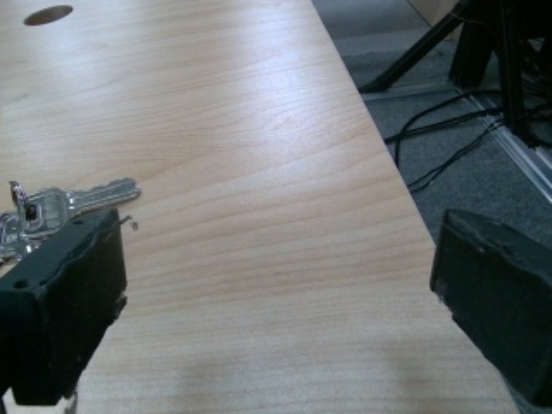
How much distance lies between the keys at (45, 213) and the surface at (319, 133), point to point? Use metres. About 0.135 meters
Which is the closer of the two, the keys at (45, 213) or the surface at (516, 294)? The surface at (516, 294)
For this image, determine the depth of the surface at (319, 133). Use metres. About 0.191 meters
